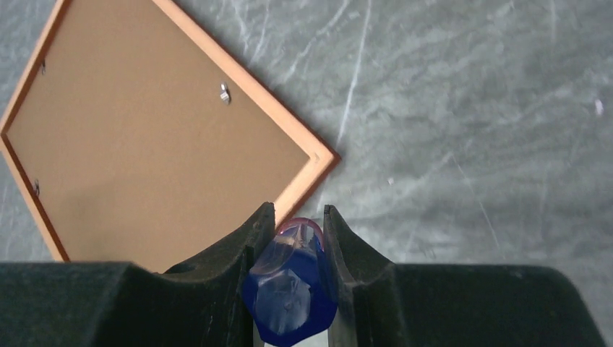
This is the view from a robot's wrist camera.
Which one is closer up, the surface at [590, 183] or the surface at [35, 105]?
The surface at [590, 183] is nearer.
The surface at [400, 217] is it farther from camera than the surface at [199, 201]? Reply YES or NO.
NO.
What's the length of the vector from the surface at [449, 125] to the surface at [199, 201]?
Roughly 226 mm in a straight line.
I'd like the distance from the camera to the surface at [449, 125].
Its depth is about 218 mm.
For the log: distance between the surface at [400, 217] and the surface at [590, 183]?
113 mm or so.
